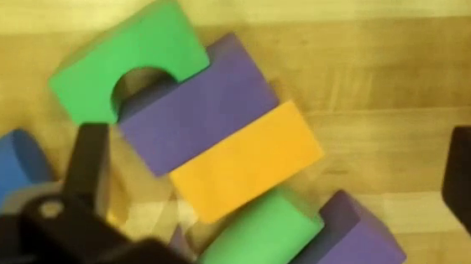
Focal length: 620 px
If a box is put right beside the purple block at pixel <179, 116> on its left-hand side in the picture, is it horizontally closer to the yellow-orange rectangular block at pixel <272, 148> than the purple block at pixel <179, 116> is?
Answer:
No.
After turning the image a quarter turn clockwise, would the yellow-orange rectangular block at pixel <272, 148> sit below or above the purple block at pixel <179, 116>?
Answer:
Below.
